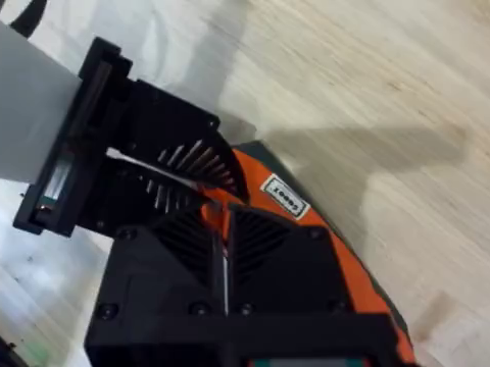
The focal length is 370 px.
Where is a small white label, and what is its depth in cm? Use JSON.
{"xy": [281, 193], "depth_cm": 27.0}
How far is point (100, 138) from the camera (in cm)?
18.0
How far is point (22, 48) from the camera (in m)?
0.139
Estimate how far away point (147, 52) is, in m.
0.347
